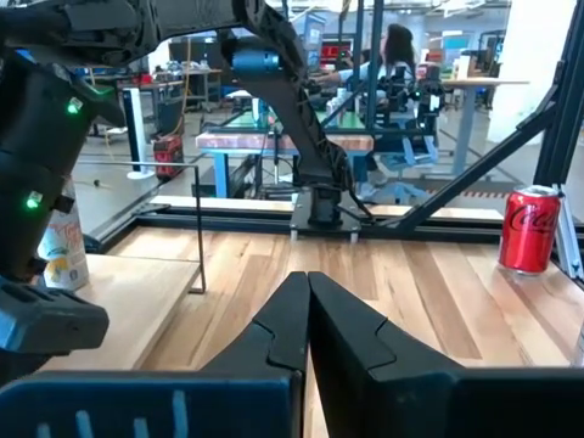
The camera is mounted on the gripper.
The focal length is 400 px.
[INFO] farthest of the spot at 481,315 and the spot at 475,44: the spot at 475,44
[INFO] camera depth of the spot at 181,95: 498 centimetres
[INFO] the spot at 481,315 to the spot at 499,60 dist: 435 centimetres
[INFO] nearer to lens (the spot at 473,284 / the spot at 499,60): the spot at 473,284
